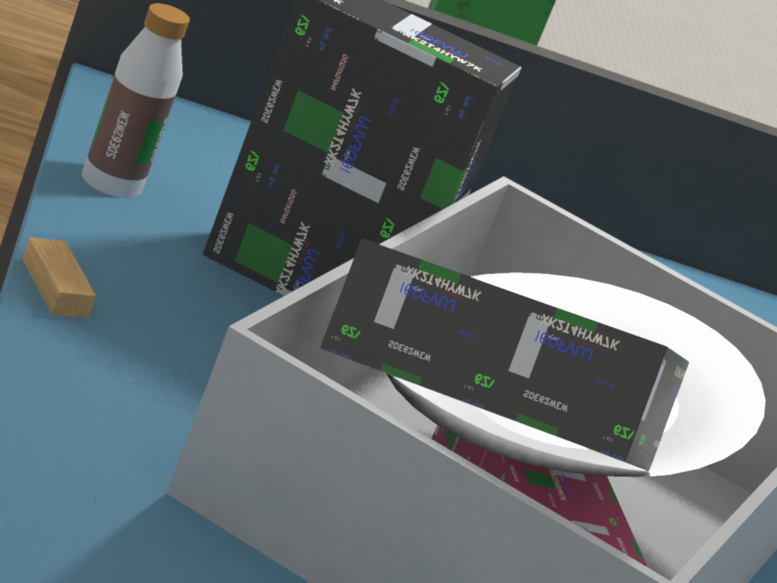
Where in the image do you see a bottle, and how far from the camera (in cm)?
(137, 105), 174.5 cm

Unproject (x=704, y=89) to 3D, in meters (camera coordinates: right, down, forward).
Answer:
(0.688, -0.440, 5.291)

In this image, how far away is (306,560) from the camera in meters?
1.42

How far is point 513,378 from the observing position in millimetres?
1413

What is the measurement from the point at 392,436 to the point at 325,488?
5.8 centimetres

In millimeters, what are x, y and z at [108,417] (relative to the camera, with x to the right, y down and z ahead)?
(-173, 78, 1507)

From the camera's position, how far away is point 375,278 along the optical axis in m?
1.45

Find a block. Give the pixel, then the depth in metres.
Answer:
[58, 278], 1.603 metres

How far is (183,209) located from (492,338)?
44.4 centimetres

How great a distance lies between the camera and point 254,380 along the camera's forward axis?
140.6 centimetres

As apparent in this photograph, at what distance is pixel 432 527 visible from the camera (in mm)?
1379

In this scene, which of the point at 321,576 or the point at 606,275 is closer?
the point at 321,576

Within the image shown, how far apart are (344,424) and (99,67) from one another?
2.186 feet

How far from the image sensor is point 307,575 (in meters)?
1.43

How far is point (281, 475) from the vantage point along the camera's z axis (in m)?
1.42

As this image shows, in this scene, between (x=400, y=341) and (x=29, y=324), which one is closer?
(x=400, y=341)

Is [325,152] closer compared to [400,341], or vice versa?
[400,341]

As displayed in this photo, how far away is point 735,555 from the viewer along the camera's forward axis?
1470 mm
